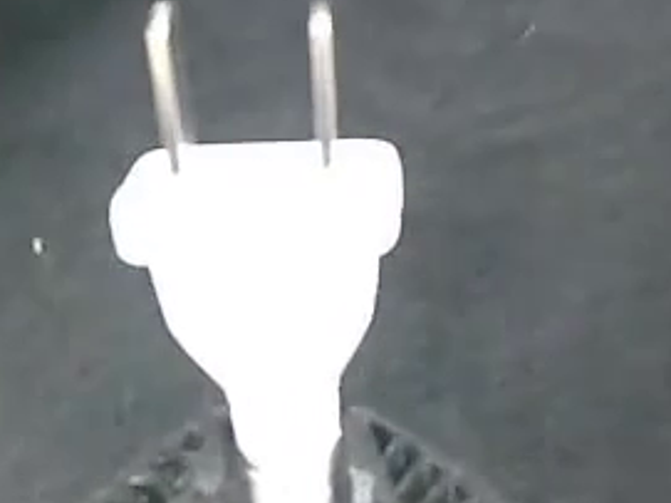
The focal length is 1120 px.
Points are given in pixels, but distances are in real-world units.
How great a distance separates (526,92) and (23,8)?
7.1cm

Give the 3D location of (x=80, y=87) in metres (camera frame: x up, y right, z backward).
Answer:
(0.022, -0.034, -0.153)

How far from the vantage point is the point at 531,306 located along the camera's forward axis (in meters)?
0.17

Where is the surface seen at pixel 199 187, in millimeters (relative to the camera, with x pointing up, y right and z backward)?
(6, -13, -109)

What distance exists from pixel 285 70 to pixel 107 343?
46 mm

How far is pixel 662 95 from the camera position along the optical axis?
172 mm

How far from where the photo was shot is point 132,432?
0.17 metres

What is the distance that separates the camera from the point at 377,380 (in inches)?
6.76

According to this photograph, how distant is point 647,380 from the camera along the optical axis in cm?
18.3

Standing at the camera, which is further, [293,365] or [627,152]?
[627,152]

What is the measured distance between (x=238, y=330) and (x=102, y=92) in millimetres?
54

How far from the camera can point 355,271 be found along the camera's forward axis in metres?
0.11

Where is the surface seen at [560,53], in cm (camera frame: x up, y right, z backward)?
(2.9, 3.3, -16.7)

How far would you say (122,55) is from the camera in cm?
15.3

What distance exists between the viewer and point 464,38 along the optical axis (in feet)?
0.54

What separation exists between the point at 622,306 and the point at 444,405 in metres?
0.03

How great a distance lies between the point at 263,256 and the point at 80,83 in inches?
2.21

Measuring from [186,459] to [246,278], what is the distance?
0.068 ft

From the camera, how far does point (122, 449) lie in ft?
0.54

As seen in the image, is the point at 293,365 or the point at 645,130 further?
the point at 645,130
